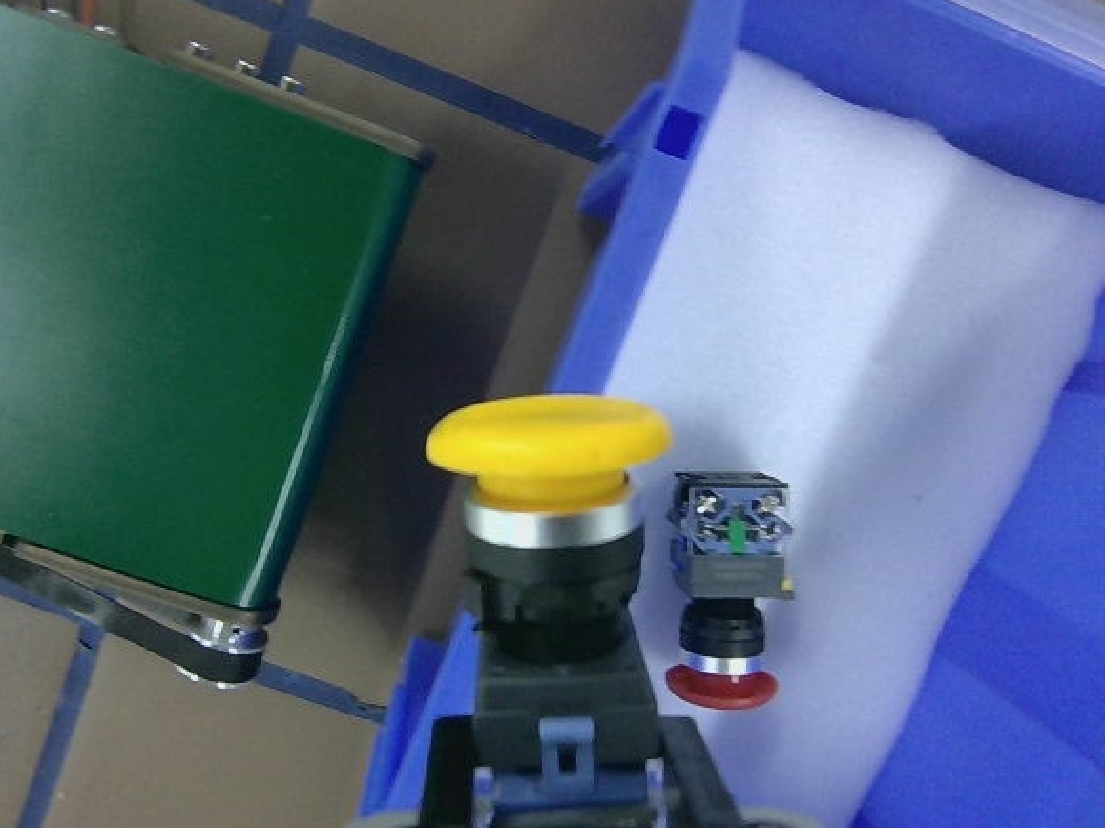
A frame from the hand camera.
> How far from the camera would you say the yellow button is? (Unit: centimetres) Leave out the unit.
13.7
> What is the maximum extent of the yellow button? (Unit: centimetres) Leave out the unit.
3.8
